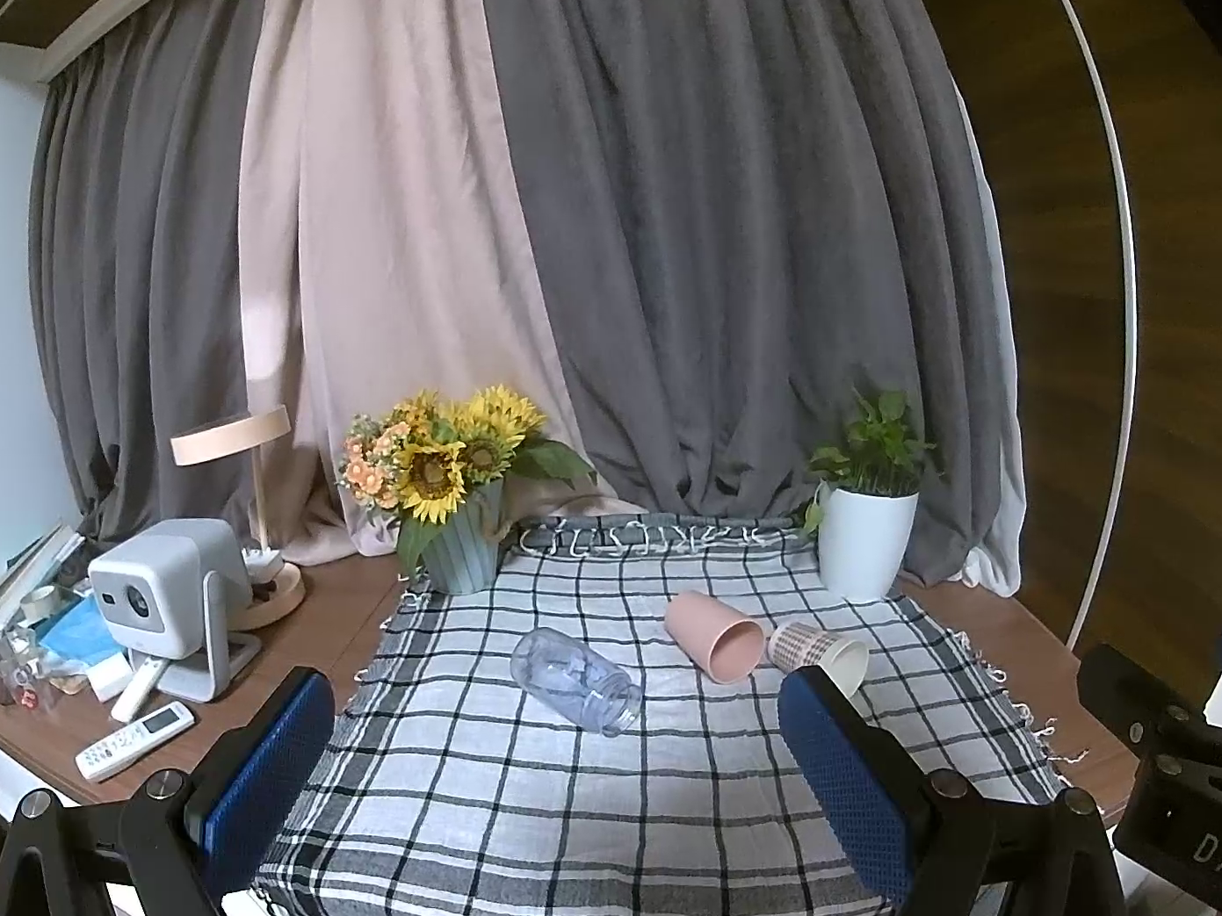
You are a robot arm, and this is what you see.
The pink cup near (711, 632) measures 7cm across.
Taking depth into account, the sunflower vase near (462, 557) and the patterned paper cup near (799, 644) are 44cm apart.
